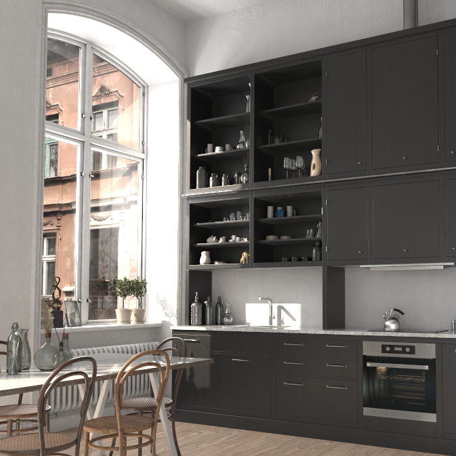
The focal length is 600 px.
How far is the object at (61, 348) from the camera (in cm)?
397.1
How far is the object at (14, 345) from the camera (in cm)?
367.8
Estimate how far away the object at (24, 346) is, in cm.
381.1
